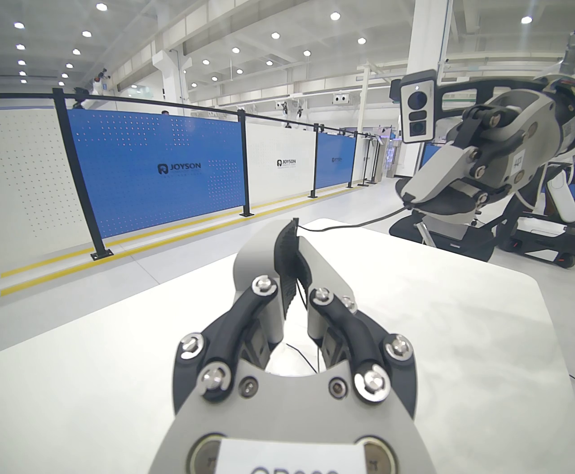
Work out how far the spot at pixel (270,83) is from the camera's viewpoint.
5.24 m.
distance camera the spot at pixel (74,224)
1.41 m.
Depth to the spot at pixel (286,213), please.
2.81 m.
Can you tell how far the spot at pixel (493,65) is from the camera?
3.85 m.
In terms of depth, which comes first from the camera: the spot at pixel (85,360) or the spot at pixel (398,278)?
The spot at pixel (85,360).
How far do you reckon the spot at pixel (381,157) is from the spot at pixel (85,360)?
5.27 m.
